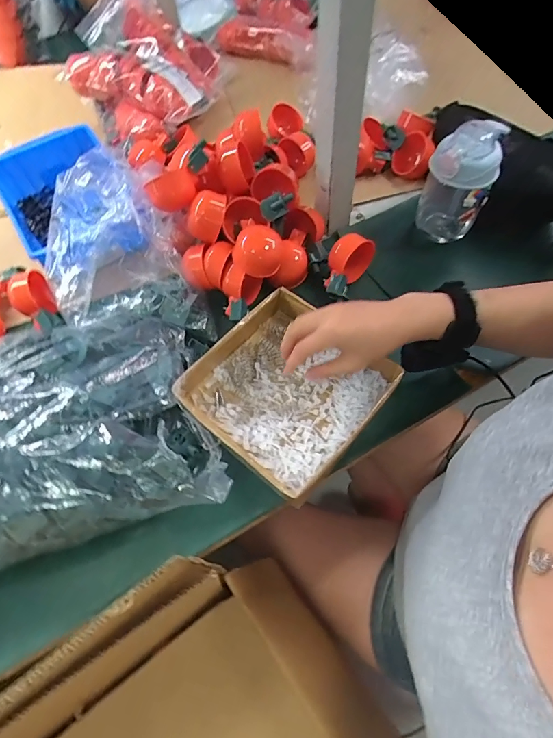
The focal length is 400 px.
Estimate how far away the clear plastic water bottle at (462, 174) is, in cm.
54.4
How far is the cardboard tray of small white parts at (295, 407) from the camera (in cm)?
46.0
